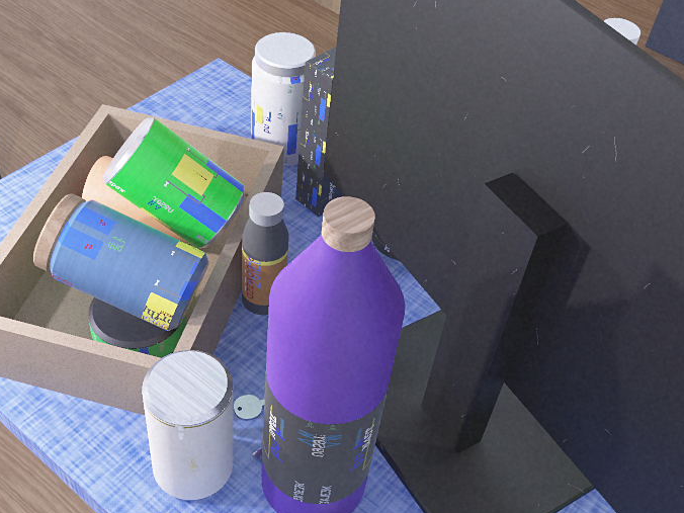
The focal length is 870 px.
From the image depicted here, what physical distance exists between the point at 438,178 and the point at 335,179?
17.4cm

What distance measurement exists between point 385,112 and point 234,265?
0.680ft

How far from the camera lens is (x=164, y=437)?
0.64 meters

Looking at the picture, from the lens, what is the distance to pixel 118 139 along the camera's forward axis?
0.94 meters

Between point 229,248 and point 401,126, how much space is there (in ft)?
0.68

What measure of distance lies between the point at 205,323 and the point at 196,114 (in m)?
0.37

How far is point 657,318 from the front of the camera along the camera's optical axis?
0.52 meters

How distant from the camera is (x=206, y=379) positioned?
643 mm

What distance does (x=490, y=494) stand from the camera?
2.378ft

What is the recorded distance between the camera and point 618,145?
1.642 ft

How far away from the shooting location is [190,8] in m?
2.81

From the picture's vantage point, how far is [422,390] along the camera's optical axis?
79.0 cm

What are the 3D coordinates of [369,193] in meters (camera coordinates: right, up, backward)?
(0.025, 0.056, -0.779)

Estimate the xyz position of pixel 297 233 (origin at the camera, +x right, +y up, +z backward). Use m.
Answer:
(-0.047, 0.025, -0.923)

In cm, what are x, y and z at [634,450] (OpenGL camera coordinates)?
(19.7, -13.0, -58.4)

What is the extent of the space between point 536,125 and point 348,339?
0.597 feet

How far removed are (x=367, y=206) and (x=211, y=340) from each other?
0.33 metres

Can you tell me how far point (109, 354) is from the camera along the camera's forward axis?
70.7 centimetres
